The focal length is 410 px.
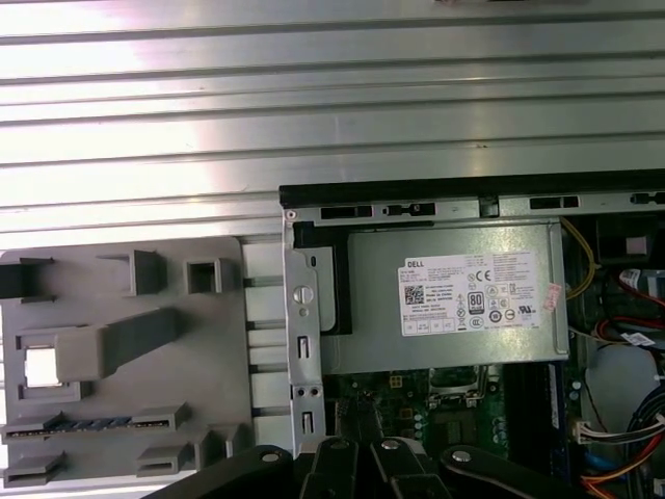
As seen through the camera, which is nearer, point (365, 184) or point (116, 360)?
point (365, 184)

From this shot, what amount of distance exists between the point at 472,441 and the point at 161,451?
27.3 cm

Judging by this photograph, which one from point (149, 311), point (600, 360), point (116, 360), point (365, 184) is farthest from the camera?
point (600, 360)

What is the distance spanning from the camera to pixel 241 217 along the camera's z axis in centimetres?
38.3

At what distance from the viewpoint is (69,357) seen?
0.231m

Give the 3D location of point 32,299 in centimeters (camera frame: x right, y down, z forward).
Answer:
(-25.5, 3.8, 34.4)

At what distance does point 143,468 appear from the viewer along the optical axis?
34.8 centimetres

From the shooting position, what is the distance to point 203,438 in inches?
13.50

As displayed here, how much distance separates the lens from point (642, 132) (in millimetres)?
395

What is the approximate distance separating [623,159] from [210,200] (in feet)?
1.307

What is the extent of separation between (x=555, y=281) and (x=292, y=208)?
0.150m

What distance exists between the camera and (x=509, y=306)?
226 millimetres

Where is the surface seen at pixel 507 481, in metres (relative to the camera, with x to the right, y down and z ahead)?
(0.039, 0.051, 0.090)

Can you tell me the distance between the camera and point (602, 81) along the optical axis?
39.6 cm

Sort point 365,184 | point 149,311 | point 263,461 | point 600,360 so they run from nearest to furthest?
point 263,461 < point 365,184 < point 149,311 < point 600,360

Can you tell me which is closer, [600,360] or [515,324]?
[515,324]

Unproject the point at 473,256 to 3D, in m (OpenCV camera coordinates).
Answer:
(0.077, 0.001, 0.226)

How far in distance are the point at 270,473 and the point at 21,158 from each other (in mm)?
419

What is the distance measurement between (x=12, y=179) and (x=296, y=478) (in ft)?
1.376

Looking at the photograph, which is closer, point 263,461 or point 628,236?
point 263,461

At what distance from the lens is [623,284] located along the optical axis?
0.320 metres

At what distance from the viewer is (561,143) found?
393 millimetres

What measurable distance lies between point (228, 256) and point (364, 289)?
190 millimetres
